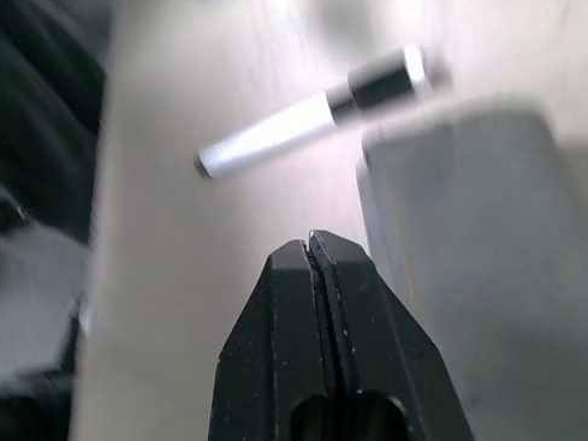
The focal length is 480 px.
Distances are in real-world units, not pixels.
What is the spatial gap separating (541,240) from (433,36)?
114 millimetres

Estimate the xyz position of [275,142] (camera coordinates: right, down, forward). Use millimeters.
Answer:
(-8, -36, 220)

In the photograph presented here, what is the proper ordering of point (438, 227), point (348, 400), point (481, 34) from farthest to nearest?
point (481, 34), point (438, 227), point (348, 400)

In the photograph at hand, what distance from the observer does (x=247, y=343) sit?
6.6 cm

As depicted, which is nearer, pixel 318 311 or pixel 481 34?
pixel 318 311

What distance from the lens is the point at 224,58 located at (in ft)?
0.862

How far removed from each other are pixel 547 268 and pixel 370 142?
6.3 cm

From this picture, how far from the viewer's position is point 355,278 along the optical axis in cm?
7.3

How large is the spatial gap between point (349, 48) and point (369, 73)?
0.024 m

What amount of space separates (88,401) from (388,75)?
0.638 feet

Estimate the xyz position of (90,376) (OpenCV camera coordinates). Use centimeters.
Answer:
(-9.5, 7.3, 21.4)

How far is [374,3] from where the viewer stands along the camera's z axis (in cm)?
22.9

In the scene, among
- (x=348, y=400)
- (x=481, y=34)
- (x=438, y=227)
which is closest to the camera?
(x=348, y=400)

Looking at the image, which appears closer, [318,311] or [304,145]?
[318,311]

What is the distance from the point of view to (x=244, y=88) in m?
0.246

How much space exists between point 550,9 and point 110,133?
0.234 metres

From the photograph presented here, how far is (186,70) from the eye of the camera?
275 millimetres

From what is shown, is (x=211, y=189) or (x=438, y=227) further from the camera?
(x=211, y=189)

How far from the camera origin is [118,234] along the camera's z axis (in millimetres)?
244

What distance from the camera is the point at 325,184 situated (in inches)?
7.81

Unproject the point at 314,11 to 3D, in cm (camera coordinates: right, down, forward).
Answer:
(1.0, -10.7, 24.5)

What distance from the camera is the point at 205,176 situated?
23.2 centimetres
